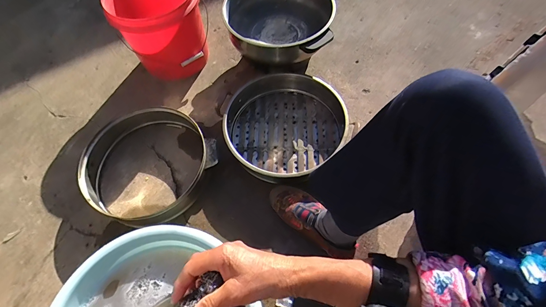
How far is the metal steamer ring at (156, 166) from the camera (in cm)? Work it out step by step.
Opposite edges: (78, 162), (218, 161)
True size ≈ 35.5 cm
Apparent size = √((218 - 78)² + (162 - 161)²) = 140 px
Focal length ≈ 290 px
Distance from the camera = focal length · true size / apparent size = 290 · 35.5 / 140 = 73.5 cm
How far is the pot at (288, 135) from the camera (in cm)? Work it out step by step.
Opposite edges: (222, 132), (355, 132)
True size ≈ 35.6 cm
Apparent size = 355 - 222 = 133 px
Distance from the camera = focal length · true size / apparent size = 290 · 35.6 / 133 = 77.6 cm
